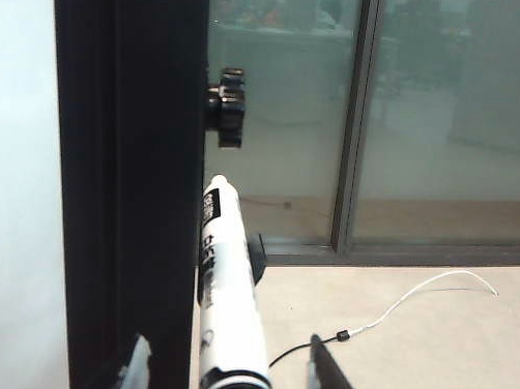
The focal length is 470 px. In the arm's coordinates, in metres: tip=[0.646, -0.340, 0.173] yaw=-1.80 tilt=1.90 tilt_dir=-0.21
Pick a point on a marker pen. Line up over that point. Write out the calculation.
Marker pen: at (228, 300)
Going straight down, the gripper lands at: (228, 358)
Gap right in the image ≈ -0.003 m
Gap up in the image ≈ 0.021 m
Image right, in the arm's axes = (cos(yaw), sin(yaw)) = (cos(-1.80), sin(-1.80)) = (-0.227, -0.974)
Image up, in the arm's axes = (-sin(yaw), cos(yaw)) = (0.974, -0.227)
Move = gap right × image right + gap up × image up = -0.003 × (-0.227, -0.974) + 0.021 × (0.974, -0.227) = (0.021, -0.002) m
Goal = tip + move = (0.646, -0.340) + (0.021, -0.002) = (0.667, -0.342) m
Length of the move = √(0.021² + (-0.002)²) = 0.021 m
Lined up before moving (within 0.02 m)? 0.021 ≥ 0.02, so no
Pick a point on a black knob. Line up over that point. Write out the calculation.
Black knob: at (228, 106)
Going straight down, the gripper lands at: (228, 358)
Gap right in the image ≈ -0.007 m
Gap up in the image ≈ 0.037 m
Image right, in the arm's axes = (cos(yaw), sin(yaw)) = (cos(-1.80), sin(-1.80)) = (-0.227, -0.974)
Image up, in the arm's axes = (-sin(yaw), cos(yaw)) = (0.974, -0.227)
Move = gap right × image right + gap up × image up = -0.007 × (-0.227, -0.974) + 0.037 × (0.974, -0.227) = (0.038, -0.002) m
Goal = tip + move = (0.646, -0.340) + (0.038, -0.002) = (0.684, -0.342) m
Length of the move = √(0.038² + (-0.002)²) = 0.038 m
Lined up before moving (within 0.02 m)? 0.038 ≥ 0.02, so no
